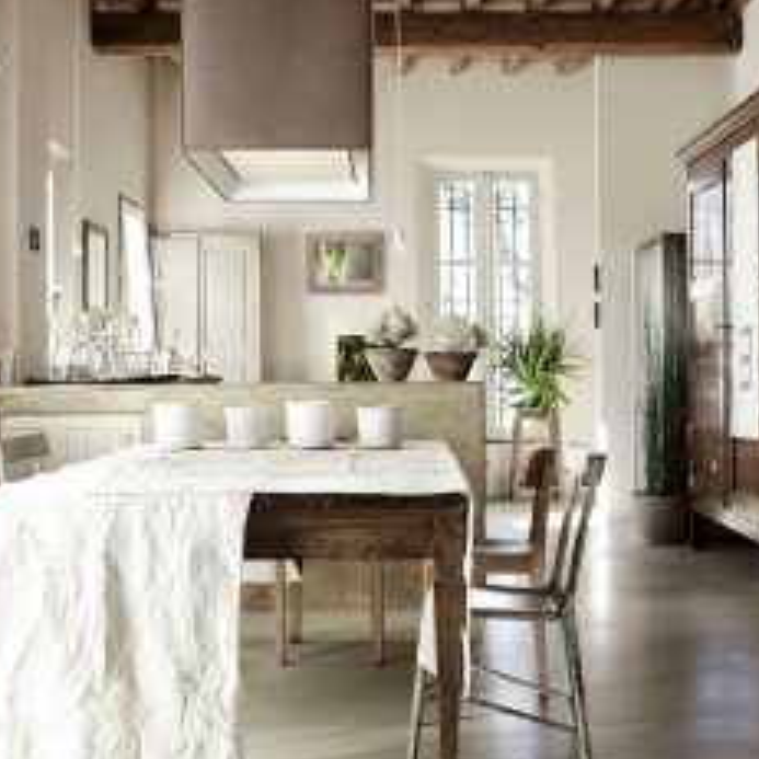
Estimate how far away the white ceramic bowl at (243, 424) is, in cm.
444.9
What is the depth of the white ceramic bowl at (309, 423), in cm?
446.9
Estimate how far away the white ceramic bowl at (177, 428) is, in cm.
432.8
